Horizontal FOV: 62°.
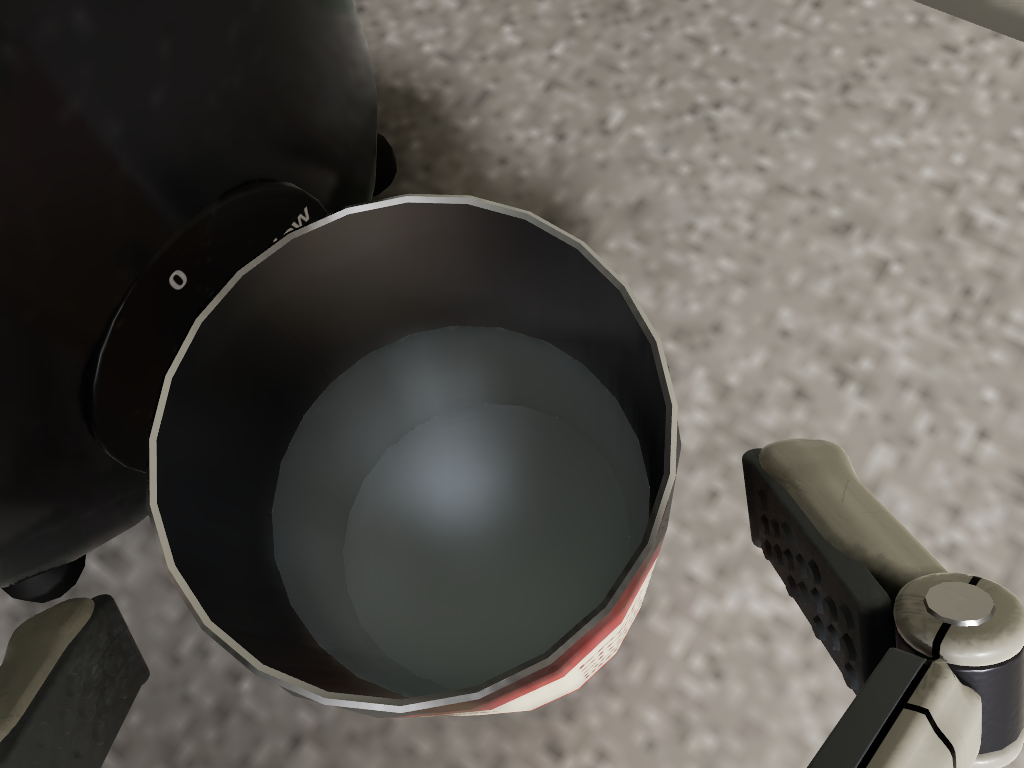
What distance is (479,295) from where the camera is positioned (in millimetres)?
158

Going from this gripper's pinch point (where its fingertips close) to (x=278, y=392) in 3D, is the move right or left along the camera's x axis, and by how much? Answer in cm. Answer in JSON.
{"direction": "left", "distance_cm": 3.1}

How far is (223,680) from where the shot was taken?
0.215 metres

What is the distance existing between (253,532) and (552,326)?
0.065 metres

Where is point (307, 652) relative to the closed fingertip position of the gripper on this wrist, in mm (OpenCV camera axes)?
(-22, 17, 11)

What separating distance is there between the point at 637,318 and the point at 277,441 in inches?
3.03

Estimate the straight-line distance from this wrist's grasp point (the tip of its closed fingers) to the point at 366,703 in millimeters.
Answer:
27

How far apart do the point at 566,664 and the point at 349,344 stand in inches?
3.07

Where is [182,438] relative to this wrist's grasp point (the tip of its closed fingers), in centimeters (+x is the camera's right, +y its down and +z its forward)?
(-3.8, -1.8, 0.1)

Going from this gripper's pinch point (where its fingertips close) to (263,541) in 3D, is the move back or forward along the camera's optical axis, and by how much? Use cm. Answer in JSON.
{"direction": "forward", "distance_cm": 2.8}

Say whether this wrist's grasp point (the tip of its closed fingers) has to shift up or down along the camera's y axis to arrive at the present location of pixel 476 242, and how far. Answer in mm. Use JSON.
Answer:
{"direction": "up", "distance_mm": 49}

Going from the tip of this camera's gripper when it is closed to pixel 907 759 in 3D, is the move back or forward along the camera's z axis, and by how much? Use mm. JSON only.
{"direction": "back", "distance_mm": 54}

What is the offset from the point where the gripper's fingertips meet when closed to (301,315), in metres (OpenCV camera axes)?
(-0.025, -0.038, 0.020)

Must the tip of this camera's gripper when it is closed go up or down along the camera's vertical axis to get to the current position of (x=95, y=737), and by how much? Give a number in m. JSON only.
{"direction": "down", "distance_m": 0.020}

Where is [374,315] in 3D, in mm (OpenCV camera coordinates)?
(-26, -13, 159)

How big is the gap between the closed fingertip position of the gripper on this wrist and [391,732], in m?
0.101

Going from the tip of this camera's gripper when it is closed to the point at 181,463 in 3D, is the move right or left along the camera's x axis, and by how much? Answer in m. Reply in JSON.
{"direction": "left", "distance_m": 0.038}

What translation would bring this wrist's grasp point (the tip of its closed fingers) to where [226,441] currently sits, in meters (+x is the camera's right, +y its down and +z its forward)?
(-0.036, -0.017, 0.015)

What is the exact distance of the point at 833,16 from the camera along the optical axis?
0.269 meters

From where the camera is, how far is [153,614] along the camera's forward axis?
0.223 meters
